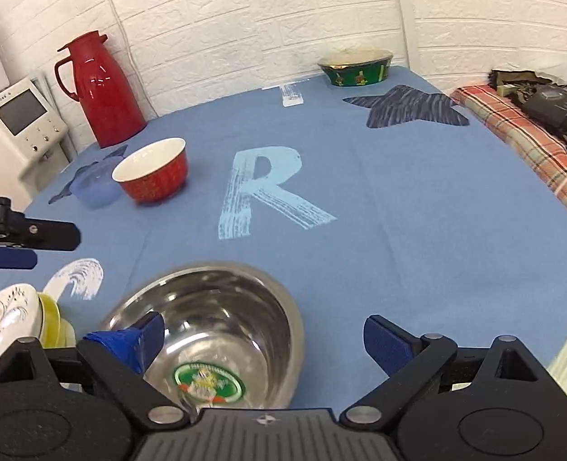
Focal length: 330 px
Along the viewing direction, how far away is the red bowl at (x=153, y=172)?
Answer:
15.0 in.
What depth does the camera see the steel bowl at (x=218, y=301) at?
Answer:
9.0 in.
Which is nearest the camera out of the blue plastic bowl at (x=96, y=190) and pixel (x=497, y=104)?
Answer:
The blue plastic bowl at (x=96, y=190).
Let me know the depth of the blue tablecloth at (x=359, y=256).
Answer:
10.8 in.
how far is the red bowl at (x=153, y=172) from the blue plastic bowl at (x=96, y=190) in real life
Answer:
5.5 in.
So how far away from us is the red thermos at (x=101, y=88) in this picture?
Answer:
26.8 in.
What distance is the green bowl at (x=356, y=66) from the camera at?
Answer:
23.9 in.
